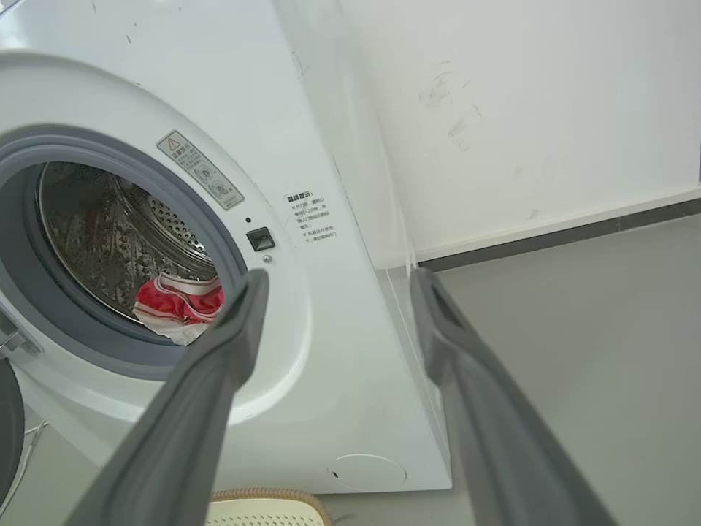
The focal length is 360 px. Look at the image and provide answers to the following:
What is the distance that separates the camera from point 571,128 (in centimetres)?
79.7

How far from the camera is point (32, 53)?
25.9 cm

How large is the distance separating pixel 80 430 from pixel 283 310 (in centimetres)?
46.5

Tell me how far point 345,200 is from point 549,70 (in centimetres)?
69.9

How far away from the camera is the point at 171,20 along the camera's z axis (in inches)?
9.37

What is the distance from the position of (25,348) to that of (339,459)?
1.570ft

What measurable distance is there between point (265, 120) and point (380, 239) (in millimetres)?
190

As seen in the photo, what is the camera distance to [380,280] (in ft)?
1.16

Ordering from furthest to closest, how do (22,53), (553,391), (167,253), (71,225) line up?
(167,253)
(553,391)
(71,225)
(22,53)

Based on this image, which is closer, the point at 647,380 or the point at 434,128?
the point at 647,380

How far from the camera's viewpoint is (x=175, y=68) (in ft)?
0.83

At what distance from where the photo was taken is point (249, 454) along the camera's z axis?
535mm

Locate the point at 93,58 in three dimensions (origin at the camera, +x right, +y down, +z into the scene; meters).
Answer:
(-0.195, -0.155, 0.255)

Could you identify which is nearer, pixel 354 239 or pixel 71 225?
pixel 354 239

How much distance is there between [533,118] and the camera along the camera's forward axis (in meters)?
0.80

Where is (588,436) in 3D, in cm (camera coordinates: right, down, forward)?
(36.4, 26.6, 55.7)

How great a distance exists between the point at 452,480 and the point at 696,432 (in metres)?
0.35

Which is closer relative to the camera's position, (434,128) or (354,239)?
(354,239)

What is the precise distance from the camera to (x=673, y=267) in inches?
30.22

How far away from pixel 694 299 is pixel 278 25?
0.86 metres

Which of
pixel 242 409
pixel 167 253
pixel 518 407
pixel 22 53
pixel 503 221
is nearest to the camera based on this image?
pixel 518 407

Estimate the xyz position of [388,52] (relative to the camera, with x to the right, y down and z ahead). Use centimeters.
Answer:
(7.9, -44.8, 75.8)

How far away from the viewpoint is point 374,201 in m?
0.45
